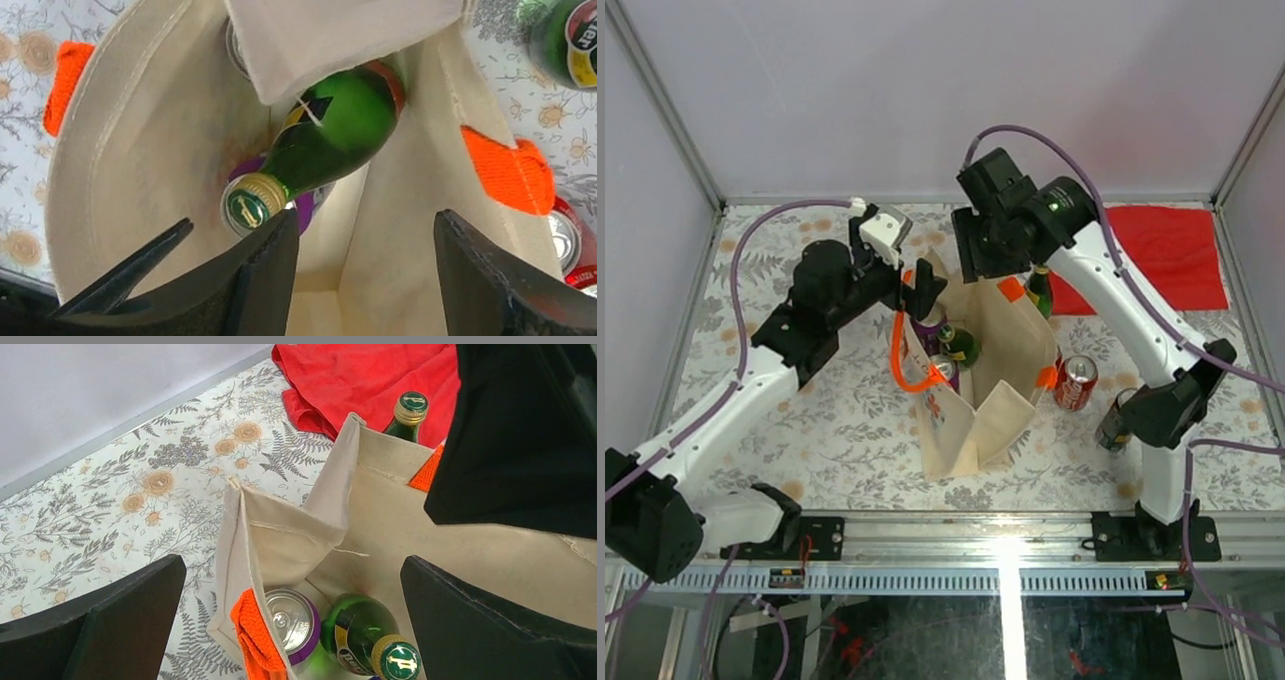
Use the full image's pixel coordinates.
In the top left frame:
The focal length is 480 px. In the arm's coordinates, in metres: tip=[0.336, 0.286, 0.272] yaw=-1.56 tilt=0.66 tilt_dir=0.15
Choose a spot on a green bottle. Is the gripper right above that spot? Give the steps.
Green bottle: at (327, 130)
Where the gripper would land: (400, 117)
Offset right in the image ~ -0.042 m
Offset up in the image ~ 0.000 m
Image right, in the arm's axes = (cos(yaw), sin(yaw)) = (cos(-1.56), sin(-1.56)) = (0.011, -1.000)
Image up, in the arm's axes = (-sin(yaw), cos(yaw)) = (1.000, 0.011)
Move = offset right * image right + offset up * image up = -0.042 * (0.011, -1.000) + 0.000 * (1.000, 0.011) = (0.000, 0.042) m
New position = tip + move = (0.336, 0.286) + (0.000, 0.042) = (0.336, 0.328) m
Length of the move = sqrt(0.000**2 + 0.042**2) = 0.042 m
Lined up (within 0.02 m)? 0.042 >= 0.02, so no
